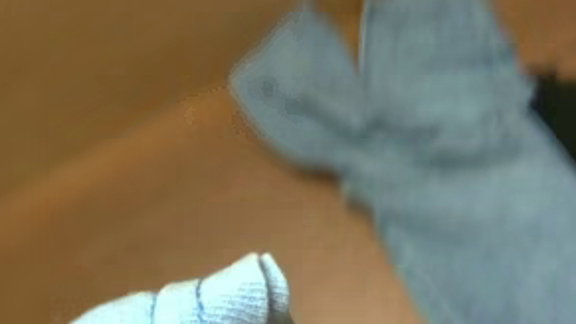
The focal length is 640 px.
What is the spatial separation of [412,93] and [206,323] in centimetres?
64.8

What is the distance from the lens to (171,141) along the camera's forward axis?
30.38 inches

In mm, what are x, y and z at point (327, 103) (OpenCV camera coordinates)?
(38, -61, 679)

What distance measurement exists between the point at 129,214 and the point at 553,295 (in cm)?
42.4

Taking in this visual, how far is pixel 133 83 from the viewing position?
730 millimetres

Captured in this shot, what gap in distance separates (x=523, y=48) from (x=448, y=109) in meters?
0.128

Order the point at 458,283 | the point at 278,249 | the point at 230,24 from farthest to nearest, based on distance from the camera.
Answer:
the point at 230,24, the point at 278,249, the point at 458,283

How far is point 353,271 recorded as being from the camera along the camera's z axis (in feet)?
2.135

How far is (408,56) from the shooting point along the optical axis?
0.748 m

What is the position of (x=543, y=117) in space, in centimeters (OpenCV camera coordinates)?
(24.8, -4.6, 69.0)

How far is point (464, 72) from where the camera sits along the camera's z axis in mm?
735

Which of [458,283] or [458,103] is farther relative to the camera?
[458,103]

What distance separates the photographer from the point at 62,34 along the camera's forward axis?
630 millimetres

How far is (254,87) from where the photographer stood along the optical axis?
720 millimetres

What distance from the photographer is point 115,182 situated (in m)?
0.756

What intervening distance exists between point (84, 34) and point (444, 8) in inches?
16.24

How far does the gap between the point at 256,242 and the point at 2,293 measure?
0.300 metres

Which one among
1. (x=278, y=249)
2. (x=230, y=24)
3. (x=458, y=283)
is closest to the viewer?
(x=458, y=283)

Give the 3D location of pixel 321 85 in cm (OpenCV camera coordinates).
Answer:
(3.3, -8.1, 69.1)

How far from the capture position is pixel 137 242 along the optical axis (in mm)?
710

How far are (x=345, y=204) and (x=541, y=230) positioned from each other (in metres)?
0.179

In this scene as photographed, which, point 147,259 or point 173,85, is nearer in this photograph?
point 147,259

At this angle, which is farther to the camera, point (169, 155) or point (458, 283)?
point (169, 155)
